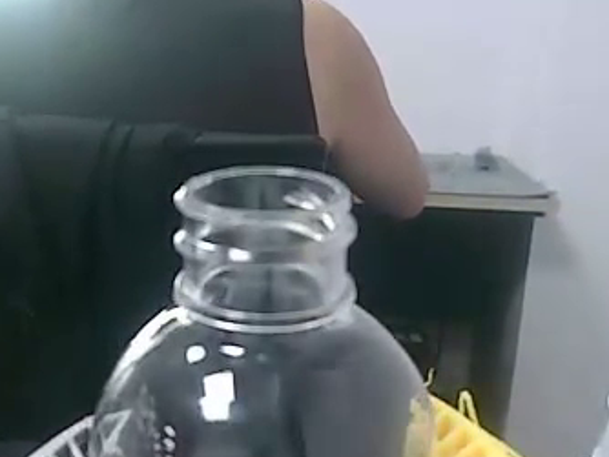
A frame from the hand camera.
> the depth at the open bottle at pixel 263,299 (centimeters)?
About 10.0cm.
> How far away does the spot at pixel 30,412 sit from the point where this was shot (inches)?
About 25.7in.
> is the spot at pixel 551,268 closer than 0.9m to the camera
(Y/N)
N.
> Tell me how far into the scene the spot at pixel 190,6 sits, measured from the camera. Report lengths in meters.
About 0.747m.
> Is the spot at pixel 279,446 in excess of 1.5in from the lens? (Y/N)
Y.
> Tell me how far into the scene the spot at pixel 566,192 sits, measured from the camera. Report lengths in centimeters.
About 180.2cm.
